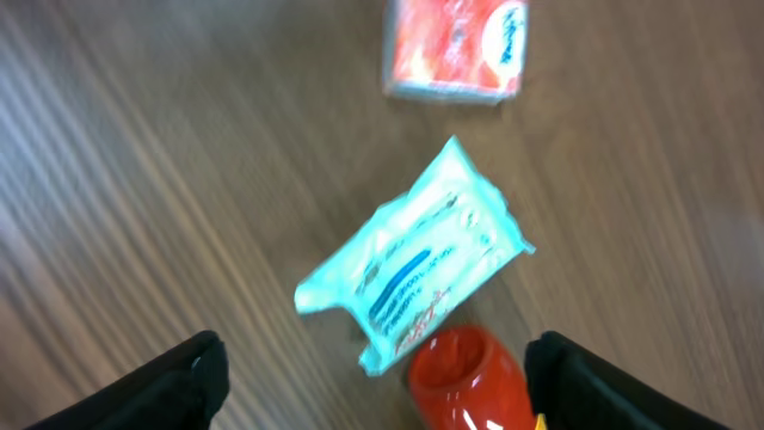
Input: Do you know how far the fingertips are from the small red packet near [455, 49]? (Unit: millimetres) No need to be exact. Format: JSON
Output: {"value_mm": 172}
